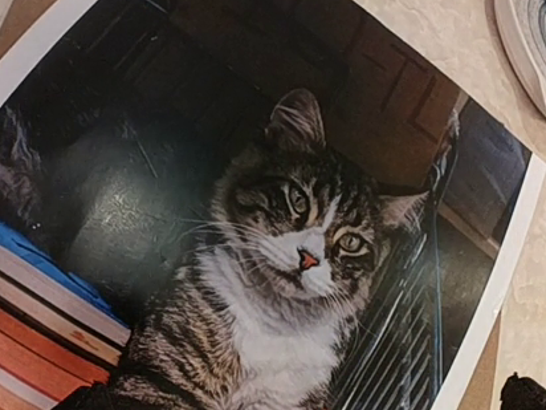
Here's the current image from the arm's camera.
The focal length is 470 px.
Operator: Report the point-to-point distance between the point at (541,287) and the point at (260,102). (in cm) Round it. Leave out the unit.
Robot: 22
Operator: Please tell me the depth of the point at (473,321) as seen from the camera. (in cm) Round it. Leave out the unit.
Robot: 25
Operator: The point at (260,102) nearer to the lens than the point at (145,408)?
Robot: No
Operator: As seen in the photo, which lies farther from the camera: the point at (273,256) or the point at (541,287)?
Robot: point at (541,287)
